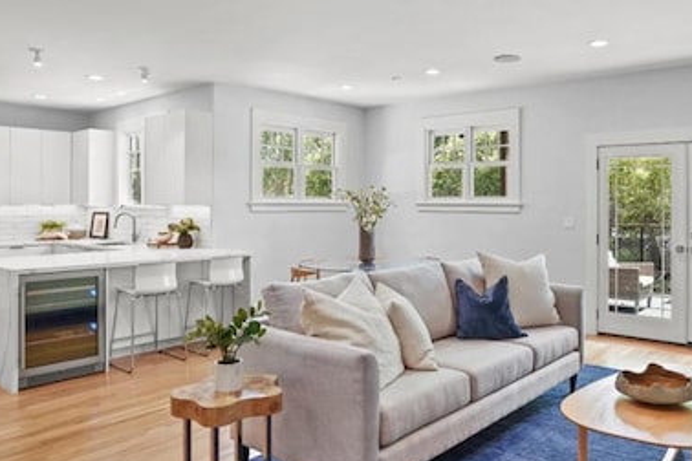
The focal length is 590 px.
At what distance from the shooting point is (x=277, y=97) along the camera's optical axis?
699 centimetres

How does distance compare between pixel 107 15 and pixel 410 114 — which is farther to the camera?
pixel 410 114

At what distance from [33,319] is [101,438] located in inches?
56.2

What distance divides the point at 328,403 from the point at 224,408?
1.52ft

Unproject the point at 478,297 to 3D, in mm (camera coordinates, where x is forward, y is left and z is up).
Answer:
(3834, -877, -436)

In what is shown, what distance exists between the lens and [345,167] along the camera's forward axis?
7.72 metres

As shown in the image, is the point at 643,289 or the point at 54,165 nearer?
the point at 643,289

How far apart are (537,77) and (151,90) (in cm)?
433

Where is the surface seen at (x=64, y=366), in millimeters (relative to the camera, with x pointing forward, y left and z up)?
(4858, 2050, -1003)

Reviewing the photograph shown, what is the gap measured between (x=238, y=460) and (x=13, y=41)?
4.07 metres

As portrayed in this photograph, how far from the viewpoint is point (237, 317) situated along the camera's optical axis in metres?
2.46

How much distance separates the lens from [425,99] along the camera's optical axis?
281 inches

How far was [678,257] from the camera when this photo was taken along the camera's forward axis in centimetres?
515

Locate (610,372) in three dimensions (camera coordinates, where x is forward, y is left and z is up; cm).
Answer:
(452, -210, -113)

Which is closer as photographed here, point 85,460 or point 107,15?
point 85,460

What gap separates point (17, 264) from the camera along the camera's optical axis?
190 inches

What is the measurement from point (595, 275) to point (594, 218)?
57 centimetres

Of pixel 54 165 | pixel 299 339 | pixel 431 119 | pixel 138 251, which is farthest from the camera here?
pixel 54 165

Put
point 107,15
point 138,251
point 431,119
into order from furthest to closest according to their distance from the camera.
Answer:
point 431,119 > point 138,251 > point 107,15

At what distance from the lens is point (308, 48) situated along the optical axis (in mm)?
4959

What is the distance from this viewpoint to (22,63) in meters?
5.88

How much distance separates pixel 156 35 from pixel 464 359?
11.0ft

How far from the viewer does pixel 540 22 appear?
3979 millimetres
